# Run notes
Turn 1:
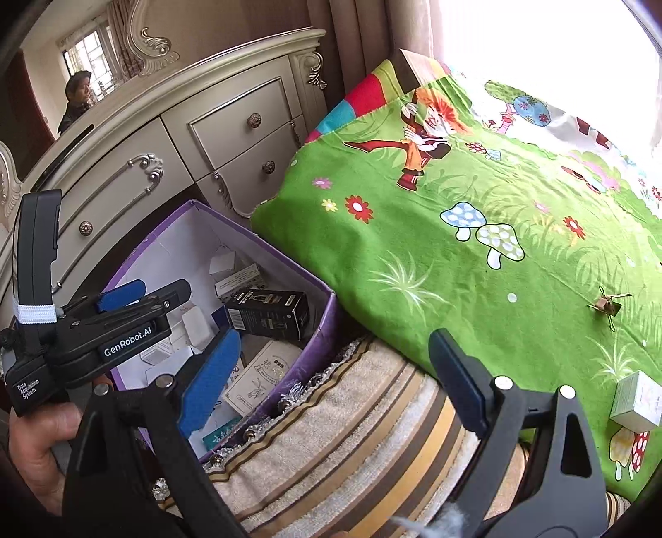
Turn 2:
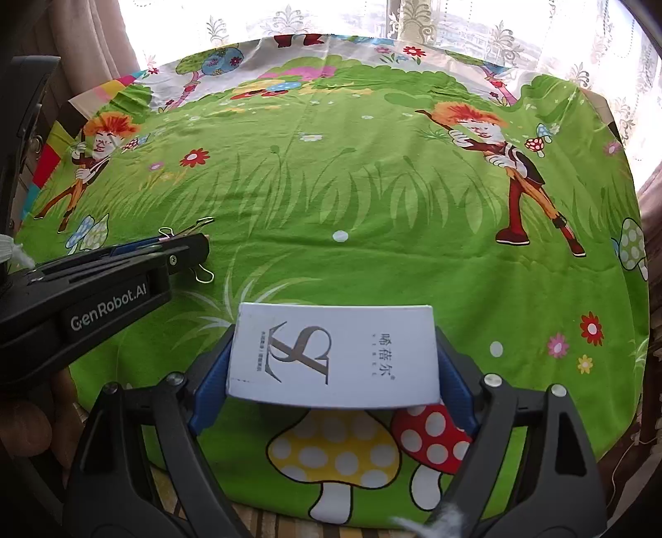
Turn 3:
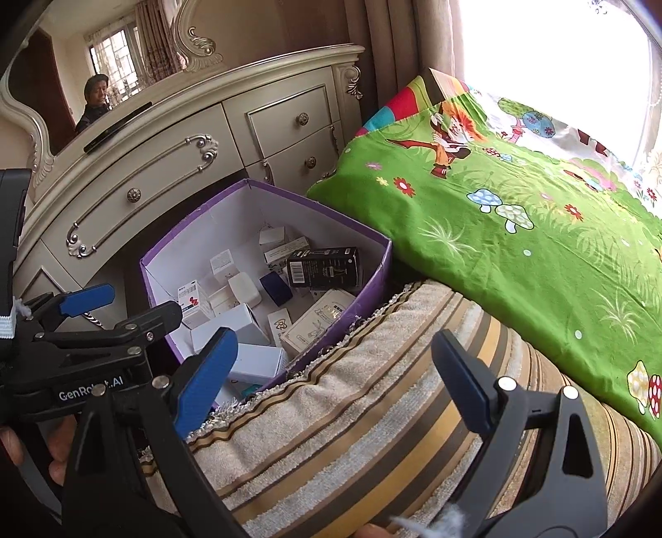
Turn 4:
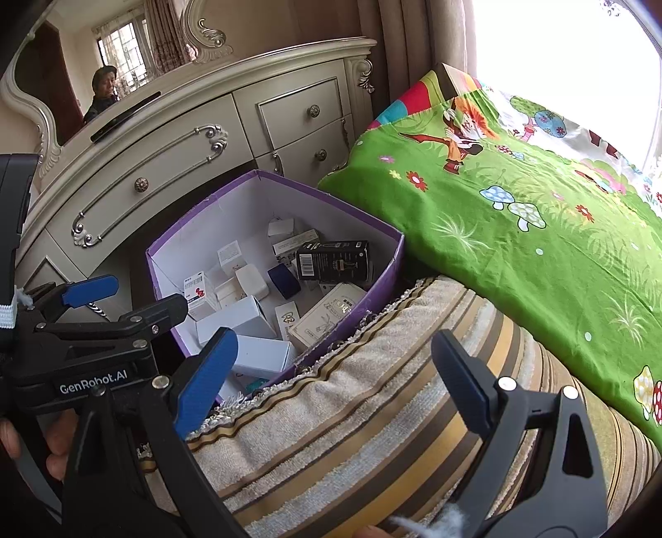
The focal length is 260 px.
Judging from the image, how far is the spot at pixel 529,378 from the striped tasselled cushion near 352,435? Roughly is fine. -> 11 cm.
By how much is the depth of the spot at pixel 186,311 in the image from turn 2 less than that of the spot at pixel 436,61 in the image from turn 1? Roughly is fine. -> 24 cm.
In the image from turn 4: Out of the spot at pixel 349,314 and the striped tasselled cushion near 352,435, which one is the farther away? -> The spot at pixel 349,314.
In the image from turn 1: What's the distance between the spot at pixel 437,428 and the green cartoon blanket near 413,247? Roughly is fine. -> 16 cm.
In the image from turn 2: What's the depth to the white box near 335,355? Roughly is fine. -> 9 cm.
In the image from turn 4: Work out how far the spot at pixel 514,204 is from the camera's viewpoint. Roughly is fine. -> 27 cm.
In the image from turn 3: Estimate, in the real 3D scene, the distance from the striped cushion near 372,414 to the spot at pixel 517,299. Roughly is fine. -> 18 cm.
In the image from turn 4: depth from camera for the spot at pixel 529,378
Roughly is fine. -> 11 cm.
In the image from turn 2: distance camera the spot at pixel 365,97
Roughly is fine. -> 29 cm.
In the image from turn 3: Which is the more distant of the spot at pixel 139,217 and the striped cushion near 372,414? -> The spot at pixel 139,217.
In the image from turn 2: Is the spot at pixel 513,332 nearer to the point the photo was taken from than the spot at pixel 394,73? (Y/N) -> Y.
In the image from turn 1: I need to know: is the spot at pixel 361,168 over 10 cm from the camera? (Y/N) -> Y.
